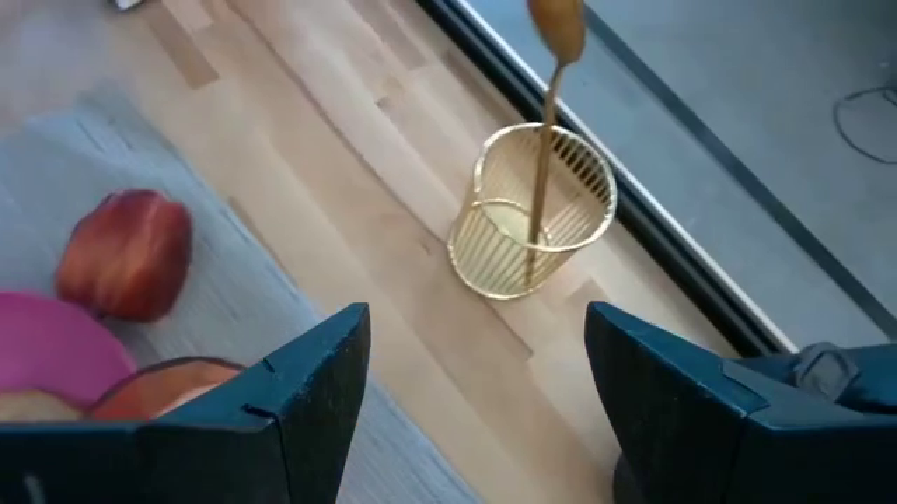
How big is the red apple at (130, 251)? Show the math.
Real size: about 7.2 cm
Endpoints: (105, 314), (154, 192)
Apparent size = sqrt((154 - 105)^2 + (314 - 192)^2) = 131 px
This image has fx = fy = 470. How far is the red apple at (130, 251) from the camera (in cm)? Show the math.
Distance from the camera = focal length * real size / apparent size = 470 * 7.2 / 131 = 25.8 cm
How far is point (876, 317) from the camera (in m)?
1.35
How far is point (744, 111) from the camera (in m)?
1.56
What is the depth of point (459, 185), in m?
0.36
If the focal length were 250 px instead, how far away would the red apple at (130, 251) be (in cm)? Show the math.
Distance from the camera = focal length * real size / apparent size = 250 * 7.2 / 131 = 13.7 cm
